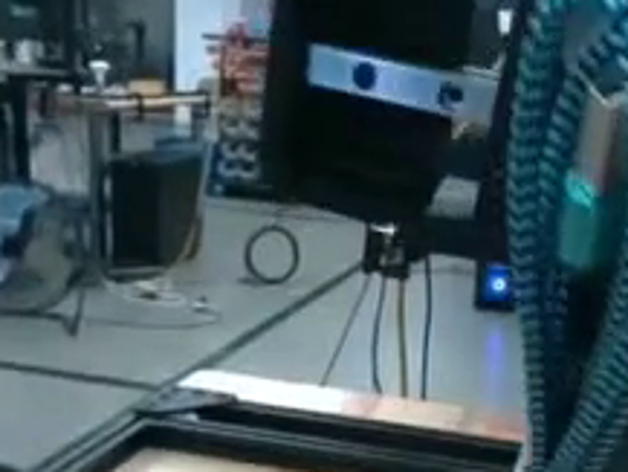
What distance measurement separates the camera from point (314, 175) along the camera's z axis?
21.8 cm

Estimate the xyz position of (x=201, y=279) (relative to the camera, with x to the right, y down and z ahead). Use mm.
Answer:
(-523, 219, 4616)

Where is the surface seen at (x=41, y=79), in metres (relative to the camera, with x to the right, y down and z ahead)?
(-1.188, -0.679, 4.495)

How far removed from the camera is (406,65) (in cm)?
20.5

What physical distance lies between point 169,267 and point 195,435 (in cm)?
405.0

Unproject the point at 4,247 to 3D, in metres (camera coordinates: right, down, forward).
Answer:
(-1.303, 0.065, 4.249)

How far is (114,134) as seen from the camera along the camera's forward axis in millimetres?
4794

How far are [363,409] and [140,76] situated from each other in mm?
4615

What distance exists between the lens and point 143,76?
5192mm

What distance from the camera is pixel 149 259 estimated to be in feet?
15.22

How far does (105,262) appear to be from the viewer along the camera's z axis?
463.4cm

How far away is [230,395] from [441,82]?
62.3 cm

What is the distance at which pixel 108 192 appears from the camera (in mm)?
4643

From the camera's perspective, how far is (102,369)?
350.5 cm

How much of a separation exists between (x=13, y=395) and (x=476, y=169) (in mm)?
3280

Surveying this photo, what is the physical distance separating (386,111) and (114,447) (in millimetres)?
530

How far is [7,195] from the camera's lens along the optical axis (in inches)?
170.84
